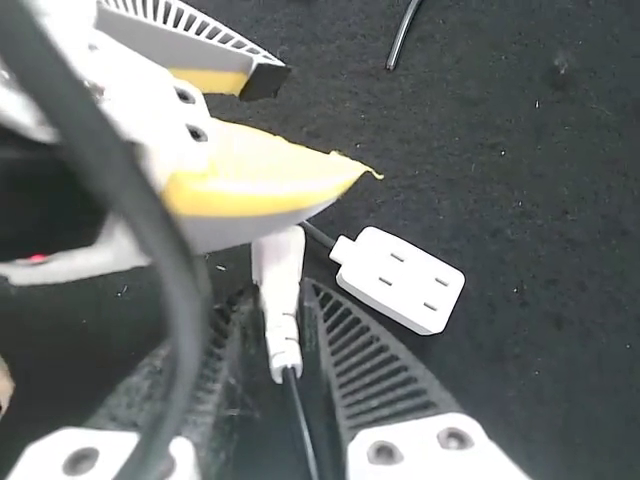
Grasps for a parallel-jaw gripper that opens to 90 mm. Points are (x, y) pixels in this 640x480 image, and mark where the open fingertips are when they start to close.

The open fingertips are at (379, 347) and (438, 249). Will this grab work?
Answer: Yes

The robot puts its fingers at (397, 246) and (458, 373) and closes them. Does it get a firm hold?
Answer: No

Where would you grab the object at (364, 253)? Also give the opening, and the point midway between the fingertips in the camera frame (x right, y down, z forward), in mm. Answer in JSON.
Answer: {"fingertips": [[380, 336], [427, 251]], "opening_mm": 46, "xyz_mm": [41, 27, 206]}

